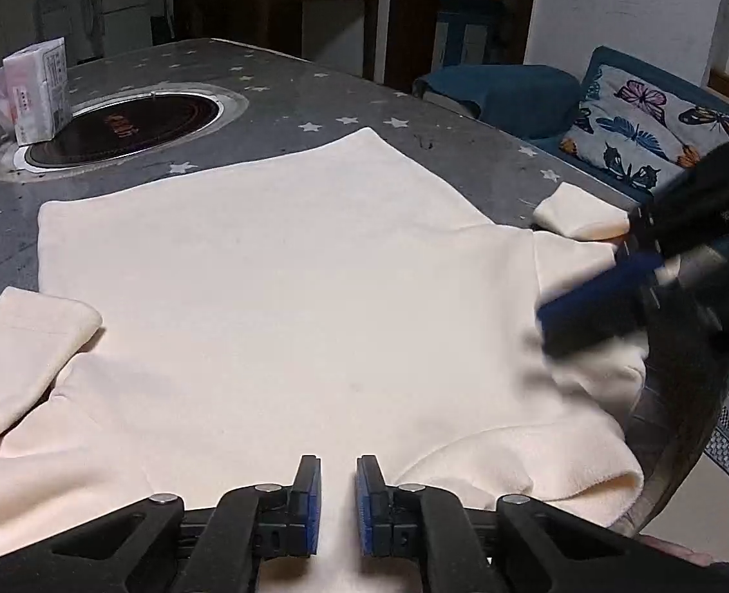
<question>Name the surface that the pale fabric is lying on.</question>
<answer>A dark grey table with stars</answer>
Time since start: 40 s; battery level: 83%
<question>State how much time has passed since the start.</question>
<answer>40 seconds have passed since the start.</answer>
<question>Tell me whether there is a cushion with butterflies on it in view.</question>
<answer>Yes, there is.</answer>
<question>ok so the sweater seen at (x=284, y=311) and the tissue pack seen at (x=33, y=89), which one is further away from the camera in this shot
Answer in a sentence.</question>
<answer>Of the sweater seen at (x=284, y=311) and the tissue pack seen at (x=33, y=89), the more remote from the camera is the tissue pack.</answer>
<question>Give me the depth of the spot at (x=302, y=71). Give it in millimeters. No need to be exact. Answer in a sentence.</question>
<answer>The camera sees the spot at (x=302, y=71) at a depth of 662 millimetres.</answer>
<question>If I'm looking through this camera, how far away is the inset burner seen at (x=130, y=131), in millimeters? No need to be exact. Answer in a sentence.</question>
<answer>The estimated depth of the inset burner seen at (x=130, y=131) from the camera is 466 millimetres.</answer>
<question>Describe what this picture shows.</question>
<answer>A cream-coloured garment or cloth lies spread on a dark table with a star pattern, with black gripper jaws in the foreground and a blue seat with a butterfly-print cushion behind.</answer>
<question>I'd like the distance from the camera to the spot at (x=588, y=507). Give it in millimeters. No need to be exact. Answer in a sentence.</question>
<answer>Relative to the camera, the spot at (x=588, y=507) sits at a depth of 140 millimetres.</answer>
